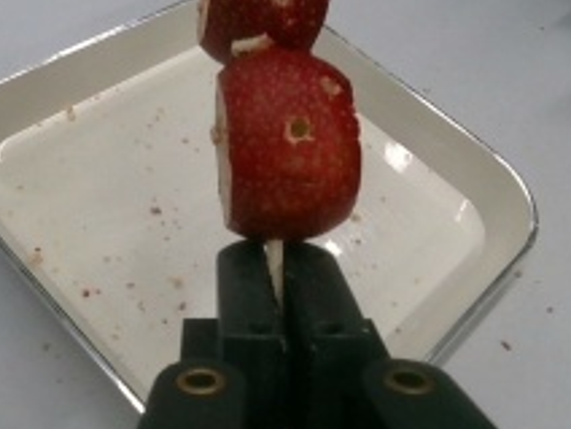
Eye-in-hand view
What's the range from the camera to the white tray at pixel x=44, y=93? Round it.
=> 19 cm
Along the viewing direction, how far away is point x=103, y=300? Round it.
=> 16 cm
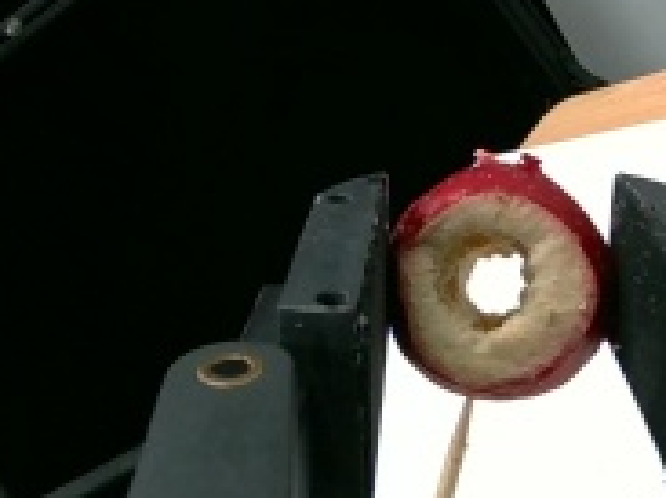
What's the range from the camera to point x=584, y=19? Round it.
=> 178 cm
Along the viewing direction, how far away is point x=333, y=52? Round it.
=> 139 cm
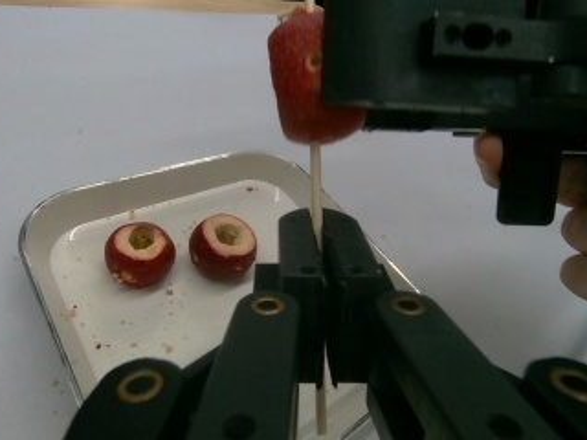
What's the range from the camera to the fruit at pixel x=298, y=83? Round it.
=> 9 cm
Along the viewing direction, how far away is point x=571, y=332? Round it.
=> 24 cm
